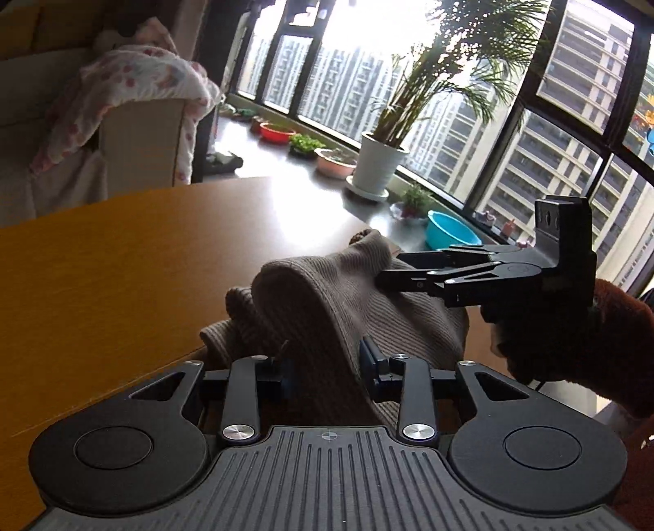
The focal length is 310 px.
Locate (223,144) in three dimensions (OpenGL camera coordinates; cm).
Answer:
(-83.9, 102.9, -225.1)

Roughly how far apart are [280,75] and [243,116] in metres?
0.623

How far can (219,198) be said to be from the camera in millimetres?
412

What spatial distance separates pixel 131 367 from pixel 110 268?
0.116 meters

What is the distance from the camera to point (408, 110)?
1.747 metres

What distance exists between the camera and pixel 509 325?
0.724 feet

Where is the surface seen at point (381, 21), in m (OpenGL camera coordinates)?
(0.460, 2.093, -1.914)

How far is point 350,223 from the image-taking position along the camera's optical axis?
47.5 centimetres

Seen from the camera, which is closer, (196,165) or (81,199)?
(81,199)

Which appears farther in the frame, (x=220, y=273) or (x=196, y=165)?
(x=196, y=165)

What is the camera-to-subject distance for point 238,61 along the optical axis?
10.497ft

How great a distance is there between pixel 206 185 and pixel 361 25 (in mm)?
2640

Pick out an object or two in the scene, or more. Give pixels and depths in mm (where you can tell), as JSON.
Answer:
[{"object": "red-brown sleeve", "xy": [613, 319]}, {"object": "blue basin", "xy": [449, 235], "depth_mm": 1680}]

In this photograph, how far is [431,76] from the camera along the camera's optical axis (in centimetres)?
158.7

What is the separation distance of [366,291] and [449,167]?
2.132 m

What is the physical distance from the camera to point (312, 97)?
2.693m

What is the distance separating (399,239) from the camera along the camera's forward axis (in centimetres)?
180.1

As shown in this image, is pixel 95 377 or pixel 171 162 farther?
pixel 171 162
